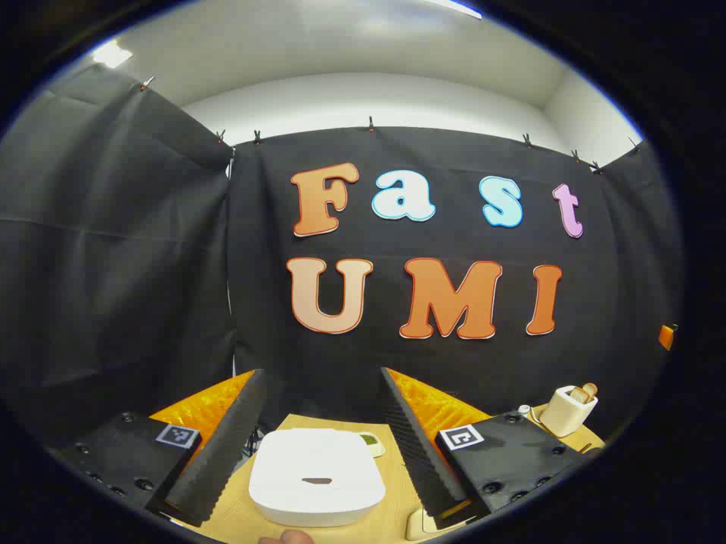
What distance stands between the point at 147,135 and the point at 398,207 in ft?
3.04

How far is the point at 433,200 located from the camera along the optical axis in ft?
2.73

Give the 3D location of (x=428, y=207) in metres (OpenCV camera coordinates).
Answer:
(0.246, -0.264, 0.836)

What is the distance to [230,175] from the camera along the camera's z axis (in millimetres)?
900

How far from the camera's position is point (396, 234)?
83.8 cm

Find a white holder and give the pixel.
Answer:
(567, 410)

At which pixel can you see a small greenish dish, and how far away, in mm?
(371, 441), 577 mm

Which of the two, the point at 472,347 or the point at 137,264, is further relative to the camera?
the point at 472,347

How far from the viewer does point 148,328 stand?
1.569 feet

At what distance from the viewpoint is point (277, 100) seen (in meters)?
0.92

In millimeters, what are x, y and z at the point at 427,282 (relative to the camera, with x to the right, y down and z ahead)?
(224, 39, 811)

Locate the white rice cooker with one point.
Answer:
[317, 477]

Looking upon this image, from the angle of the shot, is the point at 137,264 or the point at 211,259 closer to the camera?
the point at 137,264

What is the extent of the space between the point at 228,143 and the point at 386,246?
100.5 cm

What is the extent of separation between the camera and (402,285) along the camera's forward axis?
82.3 cm

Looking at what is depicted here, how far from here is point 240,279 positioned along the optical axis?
890 mm

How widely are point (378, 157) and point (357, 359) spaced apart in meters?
0.88

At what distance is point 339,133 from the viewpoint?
2.921ft

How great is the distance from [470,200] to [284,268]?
0.77 meters

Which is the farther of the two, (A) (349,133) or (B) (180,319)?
(A) (349,133)
